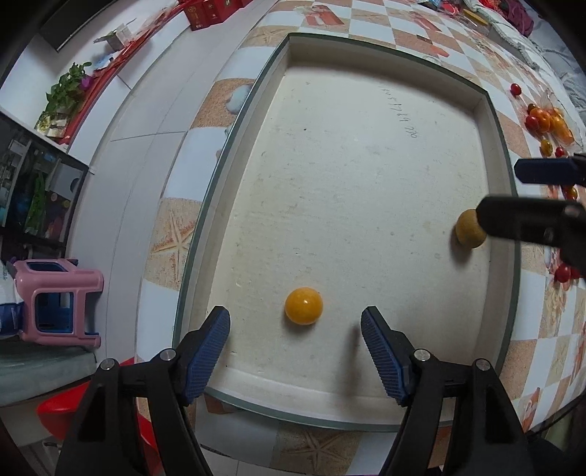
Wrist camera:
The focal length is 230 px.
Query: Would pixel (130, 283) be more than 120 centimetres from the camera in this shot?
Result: no
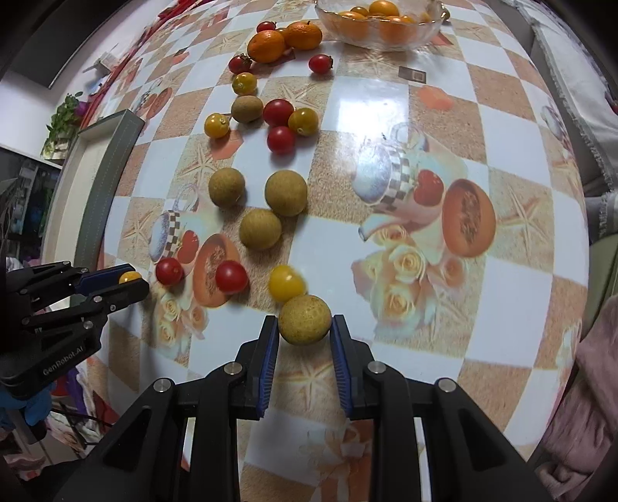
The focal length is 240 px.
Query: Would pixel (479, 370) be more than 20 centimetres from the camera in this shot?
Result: no
